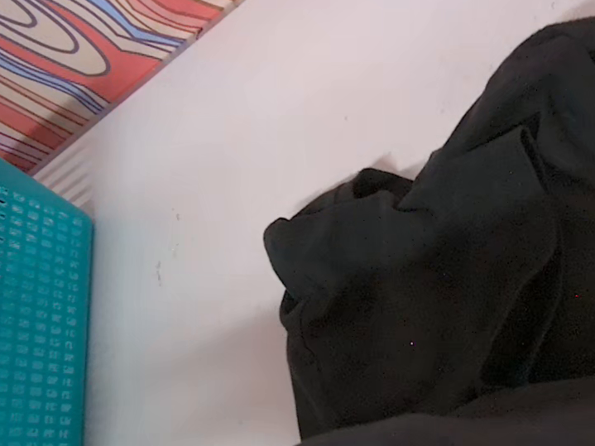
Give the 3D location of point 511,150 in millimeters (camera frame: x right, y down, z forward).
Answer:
(108, -36, 273)

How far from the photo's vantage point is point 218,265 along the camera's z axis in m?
0.484

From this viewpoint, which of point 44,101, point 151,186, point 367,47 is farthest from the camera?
point 44,101

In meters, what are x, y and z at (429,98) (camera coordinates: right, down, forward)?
(0.087, -0.077, 0.368)

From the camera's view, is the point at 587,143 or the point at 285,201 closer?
the point at 587,143

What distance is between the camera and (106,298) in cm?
60.0

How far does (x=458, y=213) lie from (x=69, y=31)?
1.618ft

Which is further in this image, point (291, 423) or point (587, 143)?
point (291, 423)

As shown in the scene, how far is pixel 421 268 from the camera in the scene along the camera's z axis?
12.26 inches

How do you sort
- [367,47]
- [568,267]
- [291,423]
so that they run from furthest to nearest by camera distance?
[367,47], [291,423], [568,267]

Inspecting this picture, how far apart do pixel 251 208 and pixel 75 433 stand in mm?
257

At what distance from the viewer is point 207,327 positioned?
0.474m

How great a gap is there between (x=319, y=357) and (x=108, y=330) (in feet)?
0.949

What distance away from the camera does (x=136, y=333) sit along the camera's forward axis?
545 mm

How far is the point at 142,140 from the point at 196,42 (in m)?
0.104

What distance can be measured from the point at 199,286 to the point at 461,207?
26.5 centimetres

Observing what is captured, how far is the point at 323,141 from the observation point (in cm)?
43.2

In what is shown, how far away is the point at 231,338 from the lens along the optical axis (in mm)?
449

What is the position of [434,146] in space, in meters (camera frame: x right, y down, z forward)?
(0.087, -0.045, 0.353)

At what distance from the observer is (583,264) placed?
0.796ft

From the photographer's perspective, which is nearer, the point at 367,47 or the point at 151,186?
the point at 367,47

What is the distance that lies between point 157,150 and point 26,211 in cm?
11.9

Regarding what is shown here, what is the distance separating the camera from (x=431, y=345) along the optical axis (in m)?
0.296
